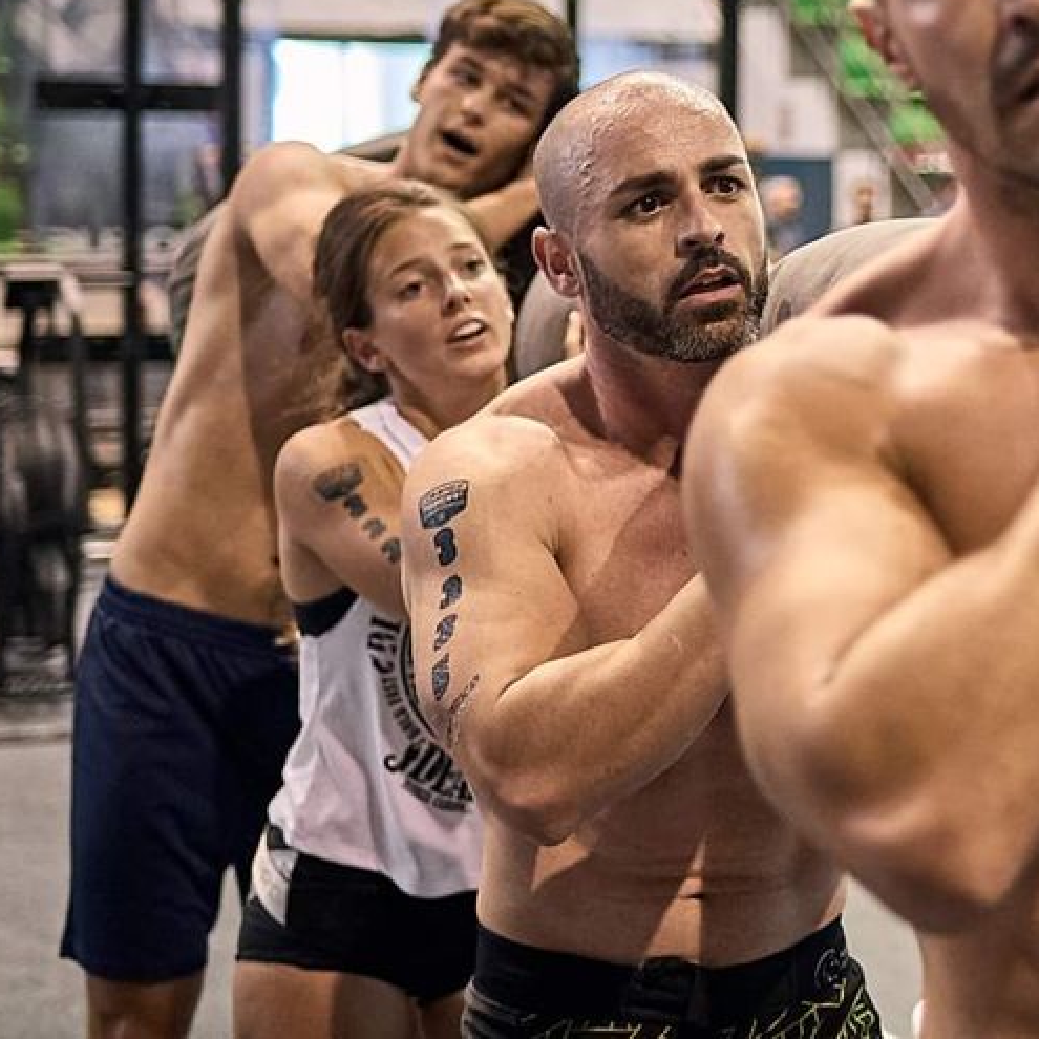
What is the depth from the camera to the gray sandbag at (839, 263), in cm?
198.8
